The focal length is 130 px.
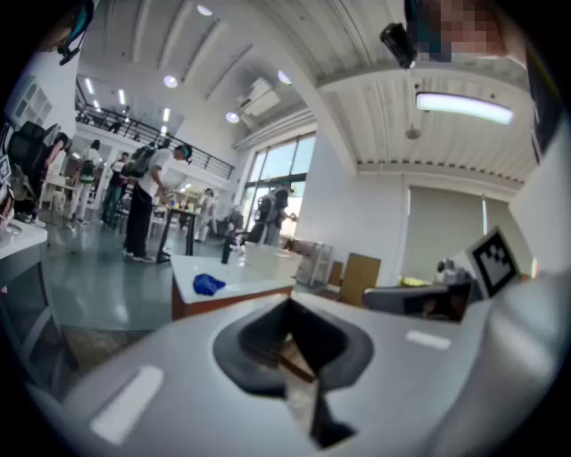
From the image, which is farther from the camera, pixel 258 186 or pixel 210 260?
pixel 258 186

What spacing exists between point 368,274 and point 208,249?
350.7 centimetres

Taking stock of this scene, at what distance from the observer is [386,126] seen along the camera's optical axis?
138.2 centimetres

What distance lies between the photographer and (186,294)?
0.34m

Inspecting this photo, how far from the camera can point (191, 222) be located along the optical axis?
5.390 ft

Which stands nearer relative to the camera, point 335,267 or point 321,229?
point 335,267

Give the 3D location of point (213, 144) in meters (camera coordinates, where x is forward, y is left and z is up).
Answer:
(5.188, 3.383, 3.983)

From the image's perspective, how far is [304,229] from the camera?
3.16m

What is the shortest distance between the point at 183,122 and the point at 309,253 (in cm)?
704.5

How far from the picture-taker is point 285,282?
731 mm

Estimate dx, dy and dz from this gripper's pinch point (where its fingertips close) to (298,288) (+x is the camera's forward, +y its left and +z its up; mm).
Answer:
(1806, -171, -835)

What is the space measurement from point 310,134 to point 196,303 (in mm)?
5256

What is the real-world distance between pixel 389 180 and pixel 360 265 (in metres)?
1.77

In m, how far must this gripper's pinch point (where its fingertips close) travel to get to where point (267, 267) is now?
0.69

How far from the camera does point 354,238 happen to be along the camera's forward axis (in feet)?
8.11

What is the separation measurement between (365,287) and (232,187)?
6.23m

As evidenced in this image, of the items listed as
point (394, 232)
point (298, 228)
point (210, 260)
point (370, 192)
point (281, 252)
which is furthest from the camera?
point (298, 228)

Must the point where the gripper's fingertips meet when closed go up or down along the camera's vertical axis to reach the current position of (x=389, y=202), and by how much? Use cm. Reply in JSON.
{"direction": "up", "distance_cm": 57.8}

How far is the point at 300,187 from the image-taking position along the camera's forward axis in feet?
12.89

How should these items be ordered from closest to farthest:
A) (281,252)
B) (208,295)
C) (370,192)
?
(208,295) → (281,252) → (370,192)

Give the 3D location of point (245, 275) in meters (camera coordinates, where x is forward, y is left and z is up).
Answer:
(0.696, 0.222, -0.250)

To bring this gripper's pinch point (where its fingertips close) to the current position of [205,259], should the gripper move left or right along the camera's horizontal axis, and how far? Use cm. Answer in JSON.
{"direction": "left", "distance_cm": 49.0}

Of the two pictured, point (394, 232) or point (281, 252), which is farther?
point (394, 232)

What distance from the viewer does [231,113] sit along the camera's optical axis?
4.07 m

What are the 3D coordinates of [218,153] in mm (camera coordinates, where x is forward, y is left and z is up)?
(5500, 3247, 3604)

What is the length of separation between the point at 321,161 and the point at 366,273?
9.339ft

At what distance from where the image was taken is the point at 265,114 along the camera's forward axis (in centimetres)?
473.2
